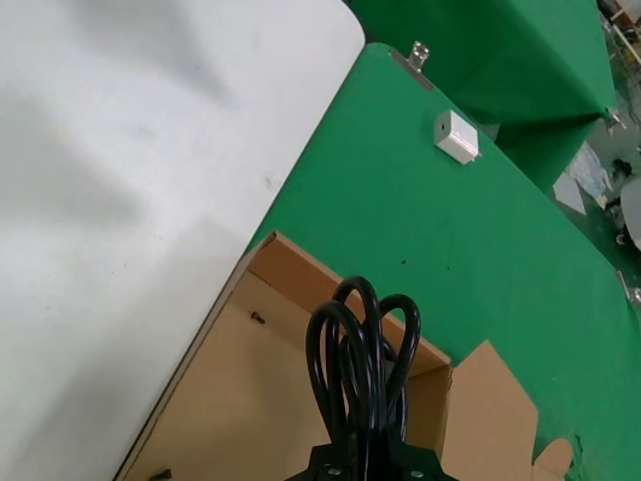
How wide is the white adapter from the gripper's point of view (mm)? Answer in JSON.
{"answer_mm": 68}
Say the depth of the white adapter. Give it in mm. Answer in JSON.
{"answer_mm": 570}
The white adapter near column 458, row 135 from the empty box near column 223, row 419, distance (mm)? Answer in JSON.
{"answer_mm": 428}
